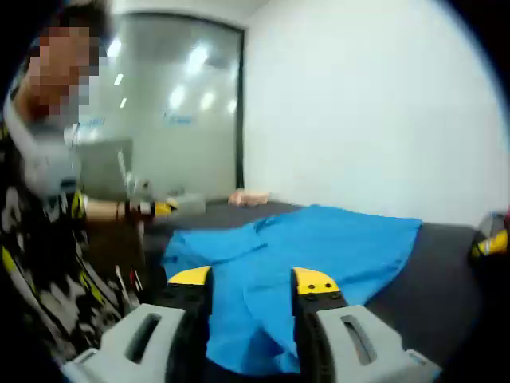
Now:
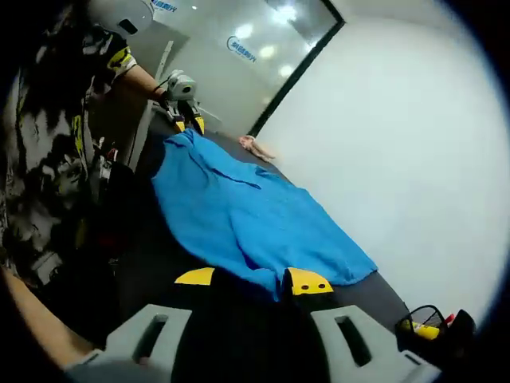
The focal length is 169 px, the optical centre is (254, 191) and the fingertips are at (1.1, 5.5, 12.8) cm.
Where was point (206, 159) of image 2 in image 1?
[204, 255]
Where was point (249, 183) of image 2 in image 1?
[254, 248]
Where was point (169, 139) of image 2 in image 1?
[164, 255]
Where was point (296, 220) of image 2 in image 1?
[316, 244]
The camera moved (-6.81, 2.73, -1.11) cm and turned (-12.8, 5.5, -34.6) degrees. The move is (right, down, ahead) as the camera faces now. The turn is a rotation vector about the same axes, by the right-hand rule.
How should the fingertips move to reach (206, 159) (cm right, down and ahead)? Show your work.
Match in image 1: (204, 255)
Lens distortion: too large to triangulate
Depth ≈ 31.7 cm
Right of the camera ≈ -9.3 cm
Down from the camera ≈ -6.3 cm
Offset = (right, down, depth) - fingertips = (-9.3, -6.3, 31.7) - (1.1, 5.5, 12.8) = (-10.4, -11.8, 18.9) cm
Would closing now pinch that exact spot? no
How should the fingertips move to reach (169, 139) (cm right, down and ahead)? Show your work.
Match in image 1: (164, 255)
Lens distortion: too large to triangulate
Depth ≈ 26.9 cm
Right of the camera ≈ -15.5 cm
Down from the camera ≈ -9.5 cm
Offset = (right, down, depth) - fingertips = (-15.5, -9.5, 26.9) - (1.1, 5.5, 12.8) = (-16.6, -15.0, 14.1) cm
Would closing now pinch that exact spot? no
